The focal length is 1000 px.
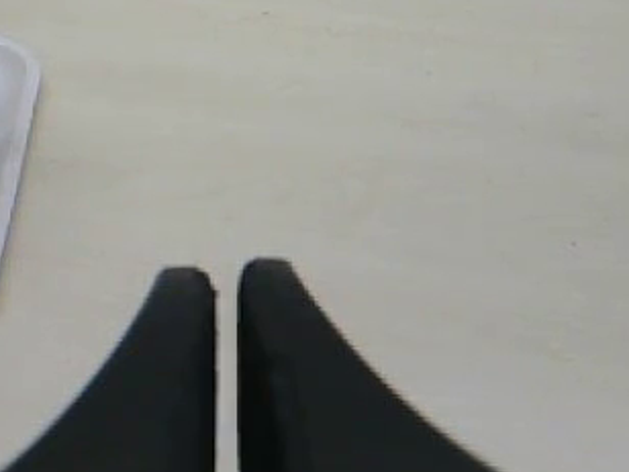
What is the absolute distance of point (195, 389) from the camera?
88mm

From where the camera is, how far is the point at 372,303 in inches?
16.03

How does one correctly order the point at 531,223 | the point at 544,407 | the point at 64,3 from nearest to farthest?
the point at 544,407
the point at 531,223
the point at 64,3

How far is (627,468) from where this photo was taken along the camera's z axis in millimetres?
376

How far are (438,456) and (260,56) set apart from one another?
1.523ft

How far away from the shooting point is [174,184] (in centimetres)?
43.4

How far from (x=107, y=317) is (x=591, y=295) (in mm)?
200

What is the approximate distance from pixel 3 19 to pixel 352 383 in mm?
464

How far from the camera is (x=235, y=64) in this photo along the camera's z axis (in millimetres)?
516

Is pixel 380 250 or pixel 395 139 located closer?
pixel 380 250

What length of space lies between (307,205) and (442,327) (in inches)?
3.11

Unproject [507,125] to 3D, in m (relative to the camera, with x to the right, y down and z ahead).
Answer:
(0.097, -0.056, 0.524)

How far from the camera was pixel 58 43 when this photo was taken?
497 millimetres

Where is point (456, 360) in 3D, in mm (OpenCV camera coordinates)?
(52, 45, 395)

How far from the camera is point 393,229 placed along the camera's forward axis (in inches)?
17.46

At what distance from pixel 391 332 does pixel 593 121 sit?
0.207 m

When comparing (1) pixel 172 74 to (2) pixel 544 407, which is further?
(1) pixel 172 74

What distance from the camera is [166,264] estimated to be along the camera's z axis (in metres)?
0.398

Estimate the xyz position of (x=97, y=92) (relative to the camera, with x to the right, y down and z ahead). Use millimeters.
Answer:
(-104, -68, 473)

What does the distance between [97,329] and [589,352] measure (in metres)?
0.189

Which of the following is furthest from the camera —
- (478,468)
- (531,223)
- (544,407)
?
(531,223)

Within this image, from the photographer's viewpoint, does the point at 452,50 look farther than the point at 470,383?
Yes

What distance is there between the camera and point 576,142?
52.6 centimetres
